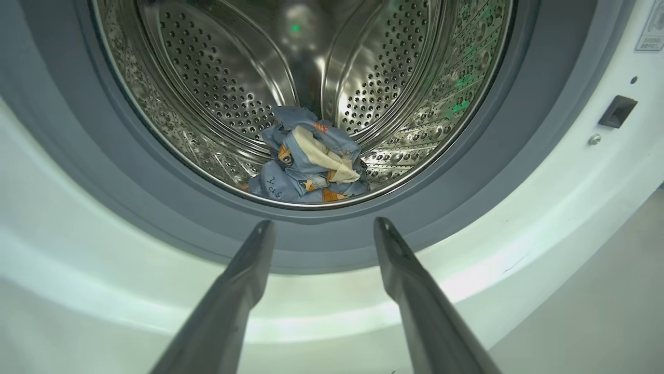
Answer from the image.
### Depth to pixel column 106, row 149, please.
13.3 centimeters.

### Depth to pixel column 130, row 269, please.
17.3 centimeters.

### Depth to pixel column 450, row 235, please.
21.7 centimeters.

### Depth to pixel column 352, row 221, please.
24.1 centimeters.

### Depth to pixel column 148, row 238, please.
16.1 centimeters.

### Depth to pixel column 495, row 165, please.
19.4 centimeters.

